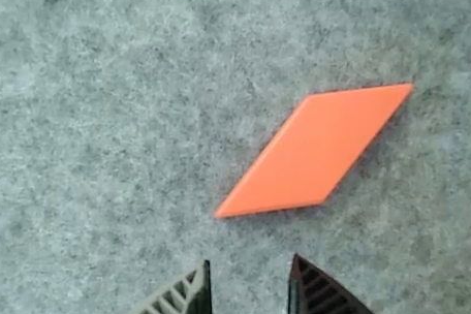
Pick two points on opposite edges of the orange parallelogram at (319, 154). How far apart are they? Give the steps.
Real size ≈ 2.6 cm
Opposite edges: (282, 125), (344, 175)
Size in pixels = √((344 − 282)² + (175 − 125)²) = 80 px
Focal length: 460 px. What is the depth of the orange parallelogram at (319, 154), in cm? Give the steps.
Distance from the camera = focal length × real size ÷ size in pixels = 460 × 2.6 ÷ 80 = 14.9 cm
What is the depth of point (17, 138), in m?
0.151
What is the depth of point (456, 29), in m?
0.157
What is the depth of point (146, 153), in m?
0.154
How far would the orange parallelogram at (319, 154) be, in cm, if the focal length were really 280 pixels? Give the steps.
Distance from the camera = focal length × real size ÷ size in pixels = 280 × 2.6 ÷ 80 = 9.1 cm
